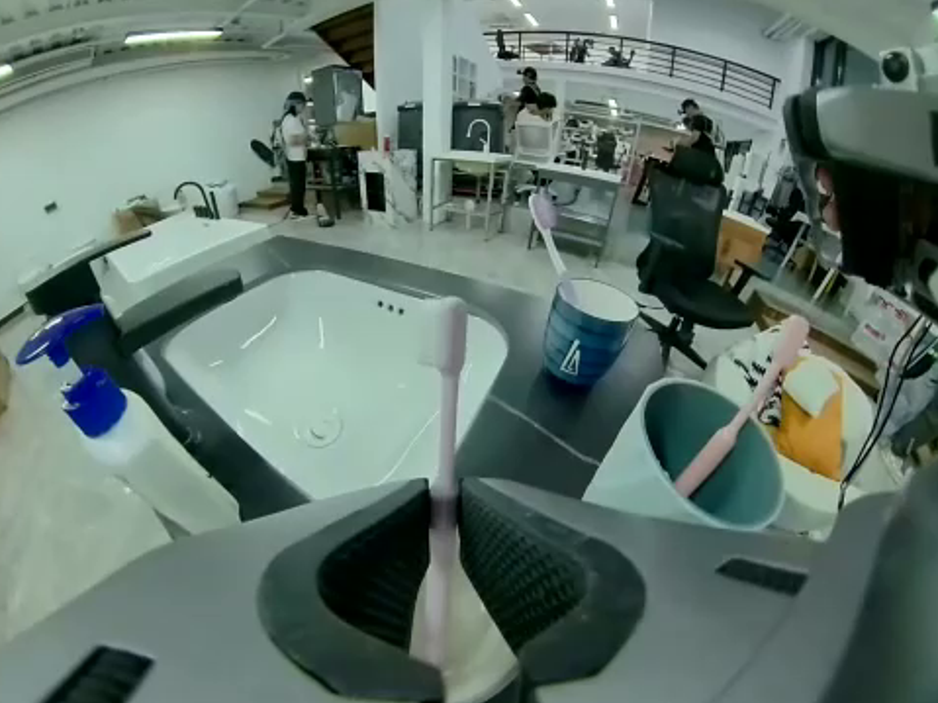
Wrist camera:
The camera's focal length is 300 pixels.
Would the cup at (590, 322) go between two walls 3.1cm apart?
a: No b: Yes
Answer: a
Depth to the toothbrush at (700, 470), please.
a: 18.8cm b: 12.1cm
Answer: b
